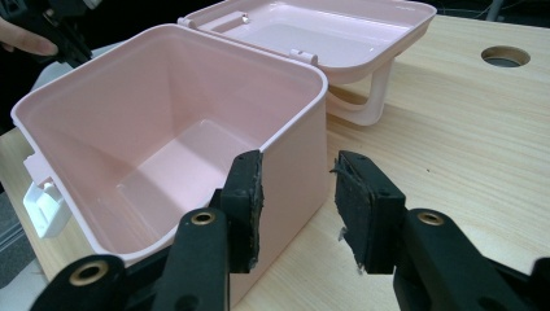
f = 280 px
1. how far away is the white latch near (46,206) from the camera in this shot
about 0.173 m
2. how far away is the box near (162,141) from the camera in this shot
about 0.339 m
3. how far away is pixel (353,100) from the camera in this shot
about 0.345 m
